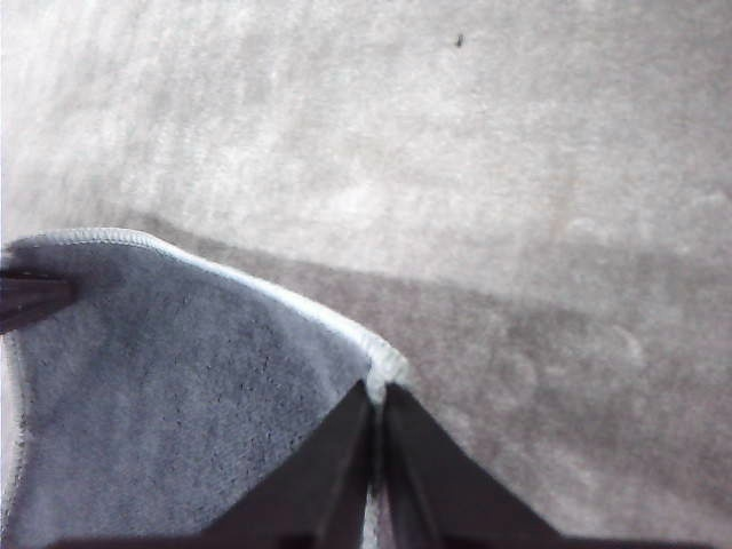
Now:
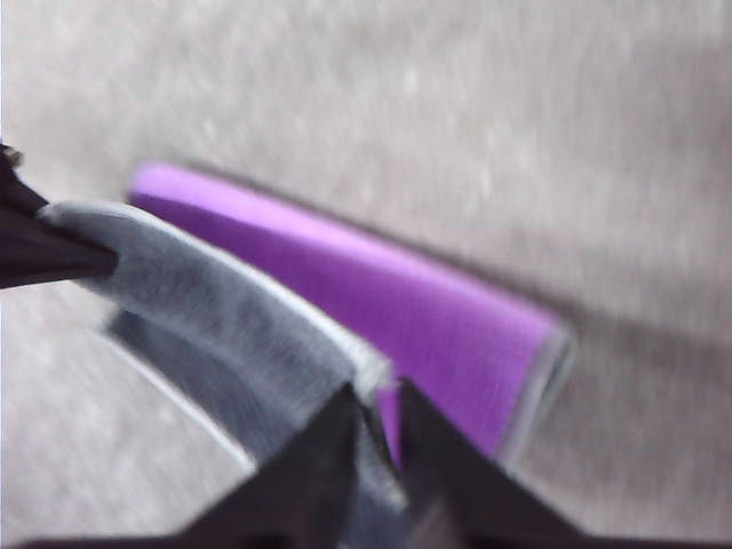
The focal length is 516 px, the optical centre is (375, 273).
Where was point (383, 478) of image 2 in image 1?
moved
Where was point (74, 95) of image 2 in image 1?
out of view
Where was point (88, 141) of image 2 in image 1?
out of view
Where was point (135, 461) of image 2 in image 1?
out of view
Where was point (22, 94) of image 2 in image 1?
out of view
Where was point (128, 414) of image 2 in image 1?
out of view
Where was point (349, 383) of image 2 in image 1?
on the gripper
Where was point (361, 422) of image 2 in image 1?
on the gripper
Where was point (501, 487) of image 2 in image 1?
on the gripper
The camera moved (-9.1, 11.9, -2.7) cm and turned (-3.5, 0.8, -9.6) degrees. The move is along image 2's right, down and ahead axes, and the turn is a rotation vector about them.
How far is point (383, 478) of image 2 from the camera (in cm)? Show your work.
In image 1: it moved, so can't triangulate
Depth by eye ≈ 11.7 cm
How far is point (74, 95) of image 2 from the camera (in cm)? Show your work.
In image 1: out of view, so can't triangulate
Depth by eye ≈ 40.6 cm
